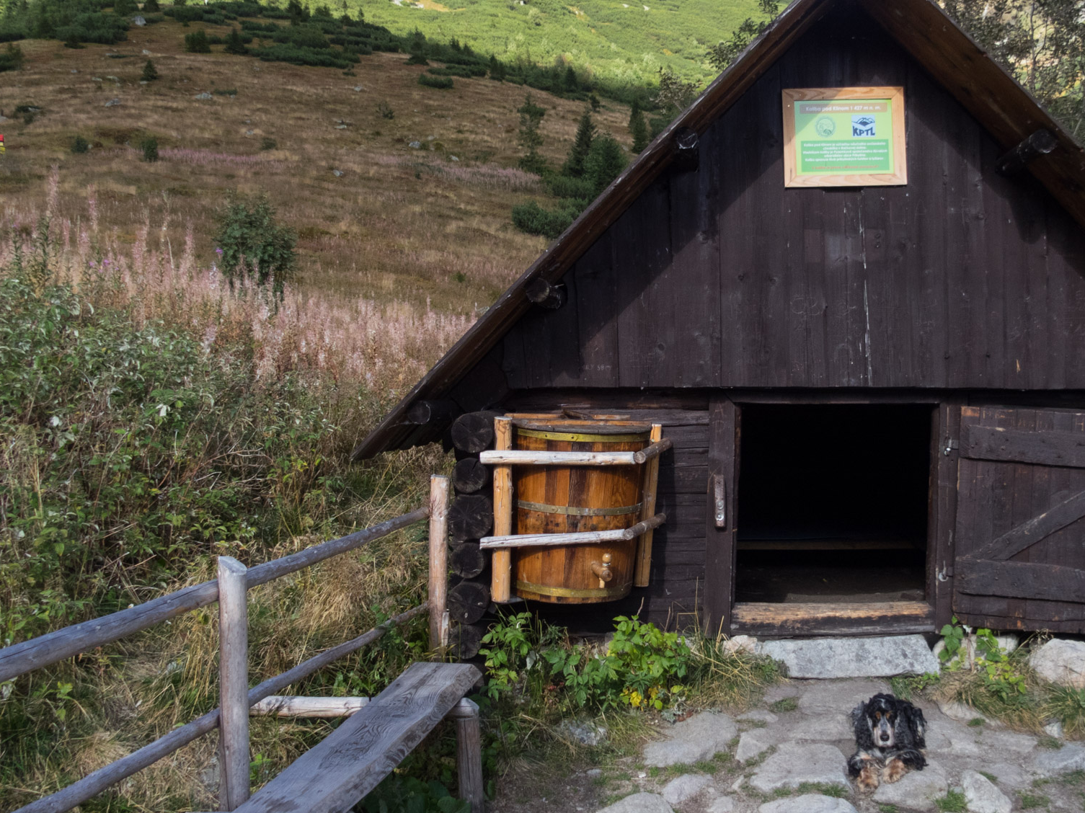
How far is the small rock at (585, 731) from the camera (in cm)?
478.1
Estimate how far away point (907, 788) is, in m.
4.227
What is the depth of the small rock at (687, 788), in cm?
429.7
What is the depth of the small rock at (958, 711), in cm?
501.2
